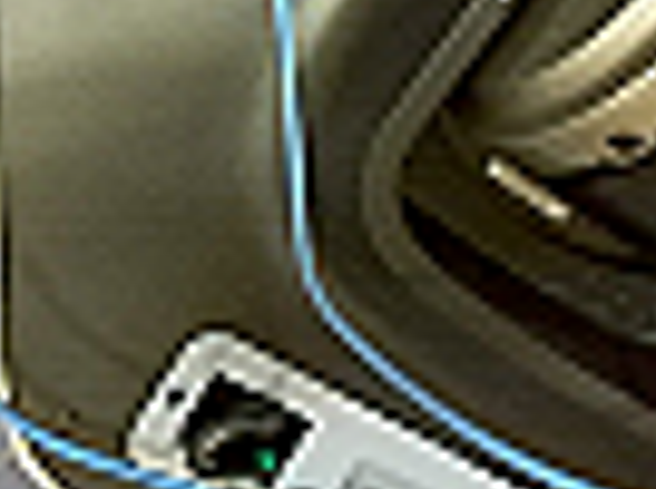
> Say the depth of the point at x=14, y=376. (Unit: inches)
I'd say 10.5 inches.
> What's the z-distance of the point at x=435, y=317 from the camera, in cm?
Around 29.4 centimetres.
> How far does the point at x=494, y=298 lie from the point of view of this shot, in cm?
It's roughly 29.4 centimetres from the lens.
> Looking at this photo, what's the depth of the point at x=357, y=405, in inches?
Roughly 11.8 inches from the viewpoint.
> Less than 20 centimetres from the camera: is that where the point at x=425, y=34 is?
No.
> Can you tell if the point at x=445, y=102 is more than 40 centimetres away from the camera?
No.
